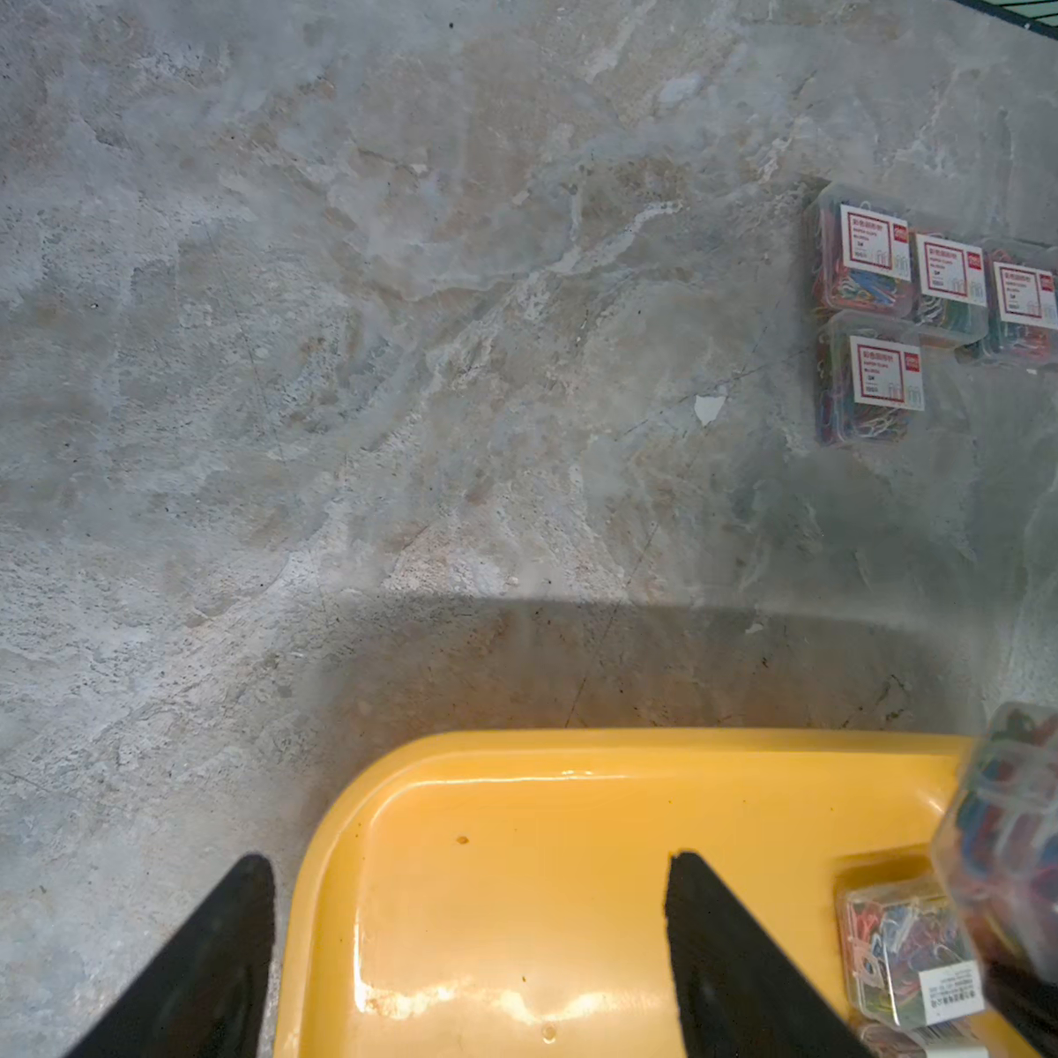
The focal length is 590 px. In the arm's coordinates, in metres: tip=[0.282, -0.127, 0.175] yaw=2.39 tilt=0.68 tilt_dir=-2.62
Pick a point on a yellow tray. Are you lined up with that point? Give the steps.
Yellow tray: at (481, 883)
Where the gripper would land if lowered vertically: (397, 766)
Error right in the image ~ 0.045 m
Error up in the image ~ -0.057 m
Image right, in the arm's axes = (cos(yaw), sin(yaw)) = (cos(2.39), sin(2.39)) = (-0.731, 0.683)
Image up, in the arm's axes = (-sin(yaw), cos(yaw)) = (-0.683, -0.731)
Move = error right * image right + error up * image up = 0.045 * (-0.731, 0.683) + (-0.057) * (-0.683, -0.731) = (0.006, 0.072) m
New position = tip + move = (0.282, -0.127) + (0.006, 0.072) = (0.288, -0.055) m
Length of the move = sqrt(0.006**2 + 0.072**2) = 0.072 m
Lined up (within 0.02 m)? 0.072 >= 0.02, so no
